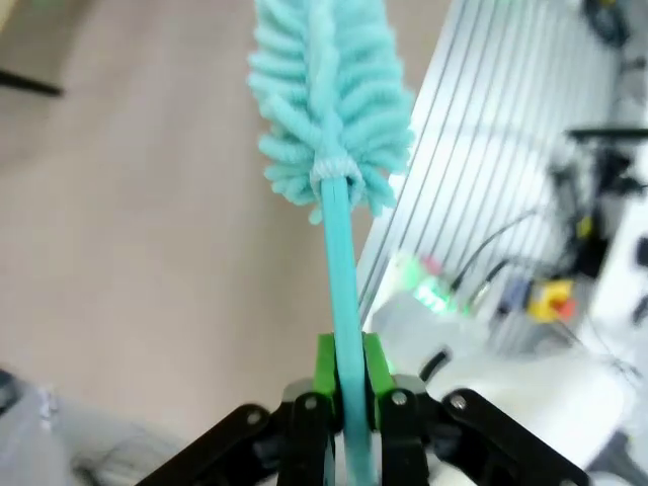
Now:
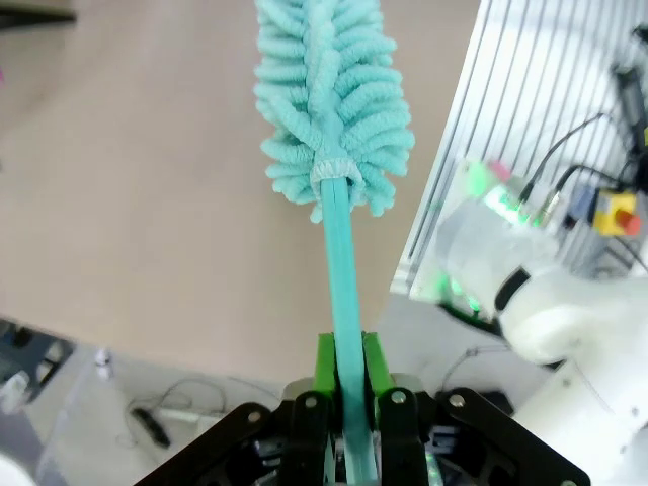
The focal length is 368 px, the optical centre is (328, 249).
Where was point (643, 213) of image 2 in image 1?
[581, 296]
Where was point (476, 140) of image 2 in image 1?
[409, 236]
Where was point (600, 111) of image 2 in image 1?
[536, 208]
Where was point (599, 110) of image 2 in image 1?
[535, 207]
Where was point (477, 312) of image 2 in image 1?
hidden
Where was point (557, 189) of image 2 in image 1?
[487, 280]
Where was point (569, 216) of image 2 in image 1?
[501, 306]
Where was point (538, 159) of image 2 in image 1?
[469, 254]
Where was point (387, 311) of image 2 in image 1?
hidden
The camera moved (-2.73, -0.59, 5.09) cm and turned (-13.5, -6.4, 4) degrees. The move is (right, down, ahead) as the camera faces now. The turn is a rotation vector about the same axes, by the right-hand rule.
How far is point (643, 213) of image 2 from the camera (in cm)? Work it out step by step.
Match in image 1: (581, 296)
Lens distortion: too large to triangulate
Depth ~ 51.5 cm
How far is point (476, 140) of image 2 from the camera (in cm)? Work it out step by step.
Match in image 1: (409, 236)
Lens distortion: too large to triangulate
Depth ~ 49.8 cm
